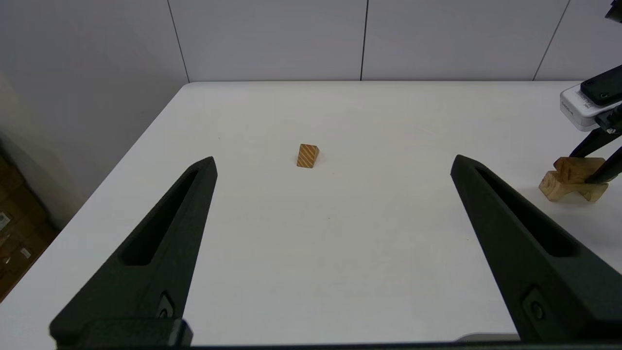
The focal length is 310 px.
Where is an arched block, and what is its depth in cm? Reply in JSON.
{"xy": [553, 186], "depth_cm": 39.5}
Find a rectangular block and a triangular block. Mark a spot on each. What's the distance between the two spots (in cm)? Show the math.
Rectangular block: at (577, 167), depth ~ 38.2 cm
Triangular block: at (307, 155), depth ~ 46.6 cm
Difference across the image ~ 33.5 cm
Depth difference = 46.6 - 38.2 = 8.4 cm
Distance = sqrt(difference across the image**2 + depth difference**2) = sqrt(33.5**2 + 8.4**2) = 34.5 cm
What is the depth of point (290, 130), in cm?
55.0
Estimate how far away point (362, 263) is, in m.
0.335
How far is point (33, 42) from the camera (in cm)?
66.5
